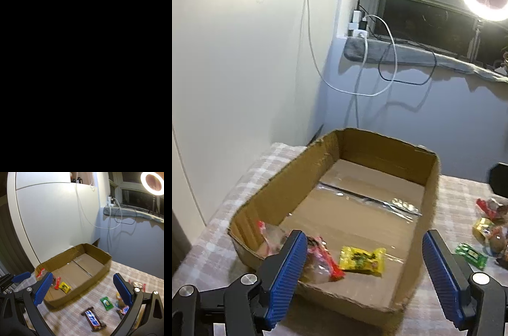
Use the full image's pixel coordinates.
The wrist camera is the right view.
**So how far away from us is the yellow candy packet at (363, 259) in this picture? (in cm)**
22.4cm

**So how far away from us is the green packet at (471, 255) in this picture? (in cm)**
26.0cm

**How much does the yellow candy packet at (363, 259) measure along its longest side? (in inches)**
1.9in

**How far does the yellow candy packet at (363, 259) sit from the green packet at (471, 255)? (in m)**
0.146m

